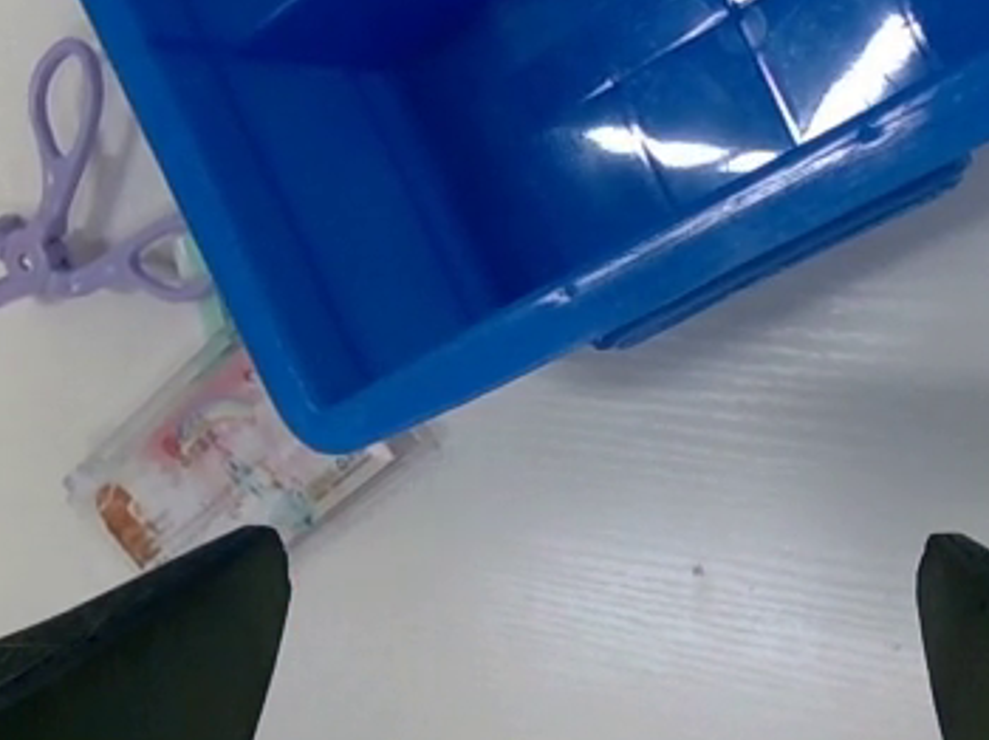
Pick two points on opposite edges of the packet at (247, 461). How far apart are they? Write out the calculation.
Actual size ≈ 6.5 cm
Endpoints: (168, 380), (314, 530)
Size in the image = √((314 − 168)² + (530 − 380)²) = 209 px
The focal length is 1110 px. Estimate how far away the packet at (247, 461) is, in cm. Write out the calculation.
Distance from the camera = focal length × actual size / size in the image = 1110 × 6.5 / 209 = 34.5 cm
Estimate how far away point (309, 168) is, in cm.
24.4
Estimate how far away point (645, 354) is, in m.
0.282
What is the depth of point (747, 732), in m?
0.294
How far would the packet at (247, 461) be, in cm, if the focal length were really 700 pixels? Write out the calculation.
Distance from the camera = focal length × actual size / size in the image = 700 × 6.5 / 209 = 21.8 cm
